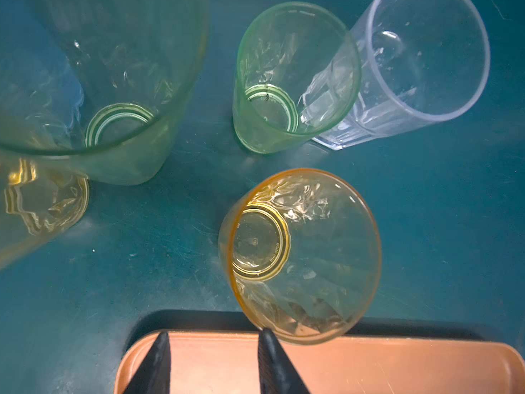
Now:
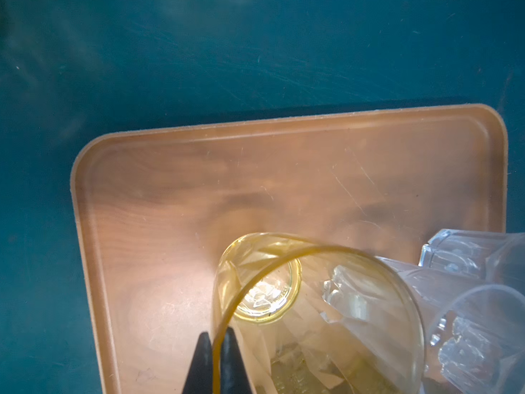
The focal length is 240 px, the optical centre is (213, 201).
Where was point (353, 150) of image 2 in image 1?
[382, 367]
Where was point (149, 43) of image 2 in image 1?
[211, 243]
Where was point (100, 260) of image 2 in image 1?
out of view
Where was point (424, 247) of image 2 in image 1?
out of view
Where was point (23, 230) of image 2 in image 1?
out of view
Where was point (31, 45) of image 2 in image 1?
[111, 232]
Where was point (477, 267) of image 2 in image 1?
out of view
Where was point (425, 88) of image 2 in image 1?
[452, 315]
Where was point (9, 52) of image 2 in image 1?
[90, 236]
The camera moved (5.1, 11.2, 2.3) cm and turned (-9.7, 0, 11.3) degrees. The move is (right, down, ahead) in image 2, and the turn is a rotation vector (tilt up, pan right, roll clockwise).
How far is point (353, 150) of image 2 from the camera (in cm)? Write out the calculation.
In image 1: (382, 367)
Lens distortion: small, but non-square pixels can throw off triangulation
Estimated depth: about 21.3 cm
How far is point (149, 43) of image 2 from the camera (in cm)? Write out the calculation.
In image 1: (211, 243)
Lens distortion: small, but non-square pixels can throw off triangulation
Estimated depth: about 18.4 cm
